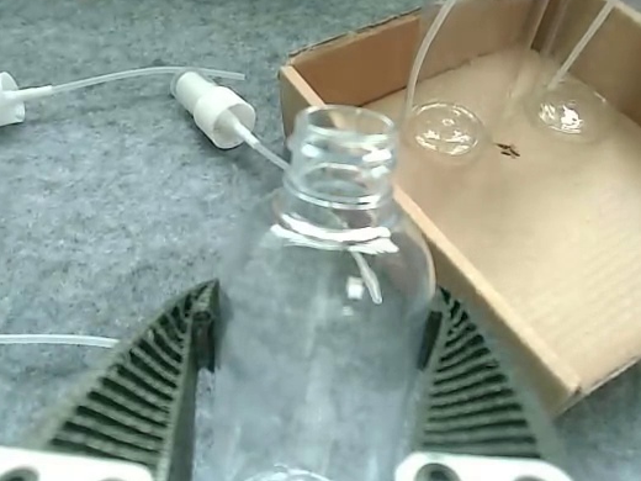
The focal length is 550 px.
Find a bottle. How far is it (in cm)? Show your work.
Pixel: (328, 274)
Endpoints: (222, 291), (429, 303)
Size in pixels = sqrt((429 - 222)^2 + (303 - 291)^2) = 207 px
True size ≈ 4.2 cm
Depth = focal length * true size / size in pixels = 550 * 4.2 / 207 = 11.2 cm
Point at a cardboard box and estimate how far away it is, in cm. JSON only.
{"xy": [556, 238], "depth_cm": 22.0}
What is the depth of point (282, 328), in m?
0.106
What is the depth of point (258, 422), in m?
0.116
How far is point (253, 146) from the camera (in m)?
0.234
